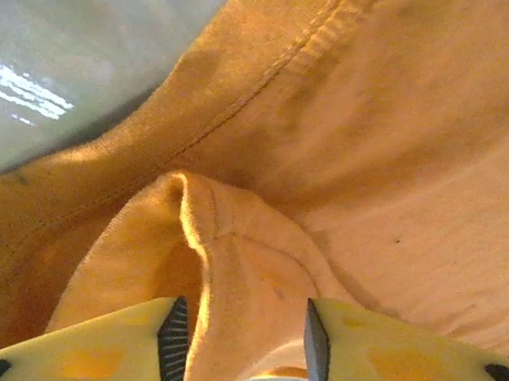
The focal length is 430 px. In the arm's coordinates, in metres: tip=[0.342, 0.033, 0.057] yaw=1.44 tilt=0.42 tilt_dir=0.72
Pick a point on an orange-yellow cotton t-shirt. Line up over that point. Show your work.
Orange-yellow cotton t-shirt: pixel (417, 113)
Where the gripper would land: (218, 217)
Error right in the image ≈ 0.074 m
Error up in the image ≈ -0.001 m
Image right, in the arm's axes = (cos(yaw), sin(yaw)) = (cos(1.44), sin(1.44)) = (0.130, 0.991)
Image up, in the arm's axes = (-sin(yaw), cos(yaw)) = (-0.991, 0.130)
Move = error right * image right + error up * image up = 0.074 * (0.130, 0.991) + (-0.001) * (-0.991, 0.130) = (0.011, 0.073) m
Goal = tip + move = (0.342, 0.033) + (0.011, 0.073) = (0.353, 0.106) m
Distance to move = sqrt(0.011^2 + 0.073^2) = 0.074 m
Lined up before moving (within 0.02 m)? 0.074 >= 0.02, so no
